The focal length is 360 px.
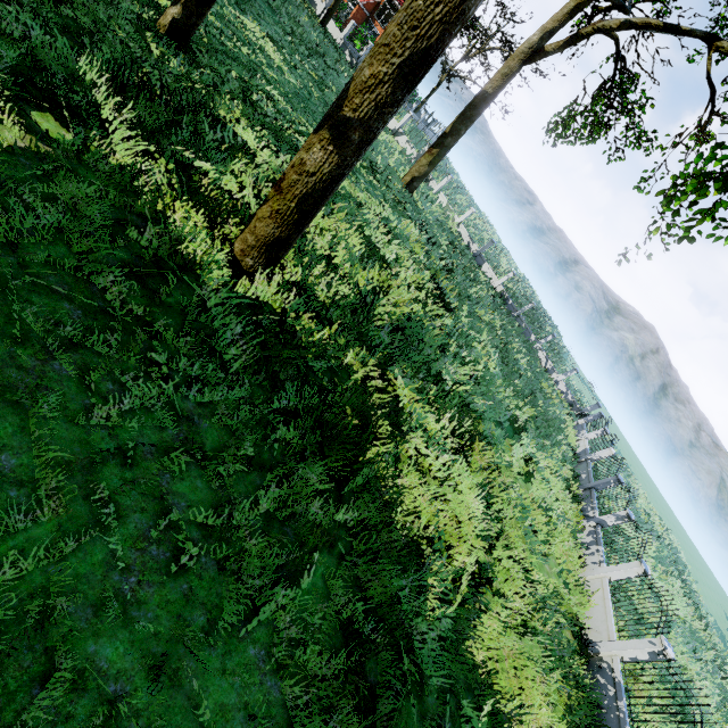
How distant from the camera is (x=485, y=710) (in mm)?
6766

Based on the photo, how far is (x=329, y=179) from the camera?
6234mm

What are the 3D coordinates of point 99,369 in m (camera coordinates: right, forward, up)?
(-3.43, 4.73, -0.07)

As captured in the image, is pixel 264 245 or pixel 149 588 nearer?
pixel 149 588

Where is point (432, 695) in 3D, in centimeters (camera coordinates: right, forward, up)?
(117, 620, -565)

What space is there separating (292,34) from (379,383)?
24741mm

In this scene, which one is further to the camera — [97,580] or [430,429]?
[430,429]

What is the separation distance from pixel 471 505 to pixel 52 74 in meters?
13.0

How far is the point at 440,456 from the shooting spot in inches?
389

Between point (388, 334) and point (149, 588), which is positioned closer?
point (149, 588)

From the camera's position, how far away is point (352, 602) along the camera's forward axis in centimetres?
592

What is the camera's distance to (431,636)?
6.32 m

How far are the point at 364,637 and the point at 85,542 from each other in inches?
165

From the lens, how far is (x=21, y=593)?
3363mm

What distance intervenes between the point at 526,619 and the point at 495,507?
2764 mm

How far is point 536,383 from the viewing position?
24531 mm

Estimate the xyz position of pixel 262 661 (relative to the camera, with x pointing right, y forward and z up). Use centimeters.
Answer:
(-127, 455, -372)

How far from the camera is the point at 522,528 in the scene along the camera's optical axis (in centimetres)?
1116

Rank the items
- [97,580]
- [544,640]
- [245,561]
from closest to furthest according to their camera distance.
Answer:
[97,580] < [245,561] < [544,640]

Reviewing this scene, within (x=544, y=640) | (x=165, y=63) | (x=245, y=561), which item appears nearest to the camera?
(x=245, y=561)

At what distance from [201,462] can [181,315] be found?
257 cm

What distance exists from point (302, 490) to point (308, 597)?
1.54m

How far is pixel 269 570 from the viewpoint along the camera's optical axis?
517cm
